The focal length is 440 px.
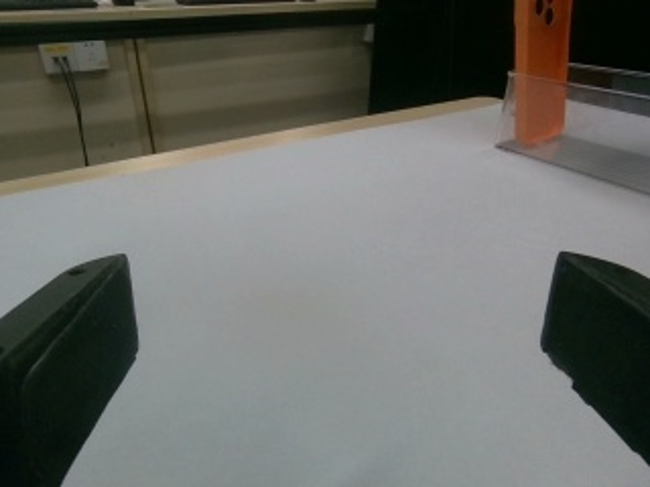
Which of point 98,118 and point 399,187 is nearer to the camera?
point 399,187

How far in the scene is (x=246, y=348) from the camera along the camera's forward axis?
8.28 inches

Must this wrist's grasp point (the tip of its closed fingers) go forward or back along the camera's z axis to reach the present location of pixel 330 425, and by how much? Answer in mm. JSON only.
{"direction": "forward", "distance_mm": 63}

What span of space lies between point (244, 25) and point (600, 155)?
1.185 m

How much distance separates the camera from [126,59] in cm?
128.4

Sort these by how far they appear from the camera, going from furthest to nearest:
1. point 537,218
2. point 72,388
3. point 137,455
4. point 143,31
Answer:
point 143,31 → point 537,218 → point 137,455 → point 72,388

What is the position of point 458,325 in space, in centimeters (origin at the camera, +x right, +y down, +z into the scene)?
(6.7, 4.2, 23.0)

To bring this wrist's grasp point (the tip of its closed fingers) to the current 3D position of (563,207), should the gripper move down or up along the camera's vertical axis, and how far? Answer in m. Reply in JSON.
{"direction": "up", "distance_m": 0.035}

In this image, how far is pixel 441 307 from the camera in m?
0.241

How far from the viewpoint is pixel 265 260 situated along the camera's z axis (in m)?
0.273

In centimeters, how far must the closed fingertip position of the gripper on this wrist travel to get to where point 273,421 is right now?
9.4

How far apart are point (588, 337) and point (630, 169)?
0.363 m

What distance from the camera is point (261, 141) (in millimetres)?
529

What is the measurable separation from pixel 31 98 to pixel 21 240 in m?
1.146

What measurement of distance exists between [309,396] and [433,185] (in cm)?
23.9

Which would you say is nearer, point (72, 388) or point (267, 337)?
point (72, 388)

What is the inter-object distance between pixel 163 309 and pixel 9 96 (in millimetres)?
1263

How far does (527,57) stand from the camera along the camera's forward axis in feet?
1.395

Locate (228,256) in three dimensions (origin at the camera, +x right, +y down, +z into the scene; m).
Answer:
(-0.061, 0.008, 0.275)

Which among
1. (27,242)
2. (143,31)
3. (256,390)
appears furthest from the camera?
(143,31)

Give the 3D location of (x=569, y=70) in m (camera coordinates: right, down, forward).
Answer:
(0.250, -0.178, 0.466)

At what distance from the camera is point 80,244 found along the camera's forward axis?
279 mm

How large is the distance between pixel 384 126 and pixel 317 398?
37.9 cm

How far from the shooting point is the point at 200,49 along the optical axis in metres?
1.406

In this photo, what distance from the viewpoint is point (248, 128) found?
1.643 meters

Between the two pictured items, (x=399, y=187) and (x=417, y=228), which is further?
(x=399, y=187)

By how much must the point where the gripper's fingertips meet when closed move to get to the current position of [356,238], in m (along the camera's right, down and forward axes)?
(0.019, -0.011, 0.185)
